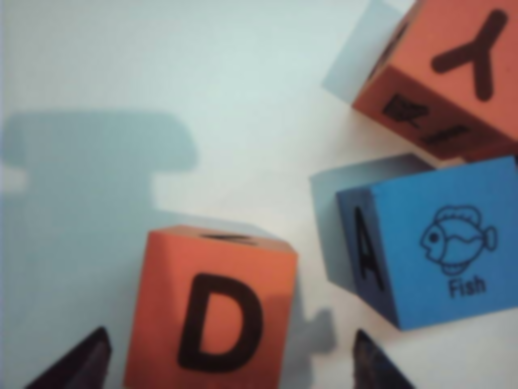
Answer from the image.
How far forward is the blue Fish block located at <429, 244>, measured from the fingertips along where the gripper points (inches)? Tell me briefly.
Approximately 1.4 inches.
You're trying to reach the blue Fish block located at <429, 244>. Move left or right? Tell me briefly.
Right for the blue Fish block located at <429, 244>.
